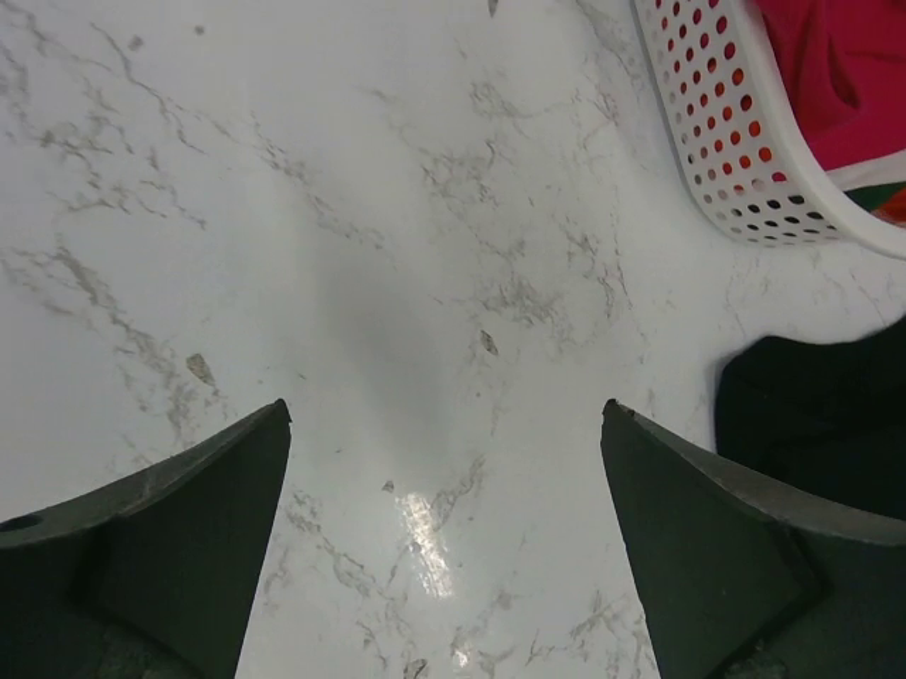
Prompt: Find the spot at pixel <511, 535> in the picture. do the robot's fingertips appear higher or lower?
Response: higher

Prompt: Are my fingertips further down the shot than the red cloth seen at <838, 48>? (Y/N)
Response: Y

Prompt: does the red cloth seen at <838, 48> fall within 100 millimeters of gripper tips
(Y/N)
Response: N

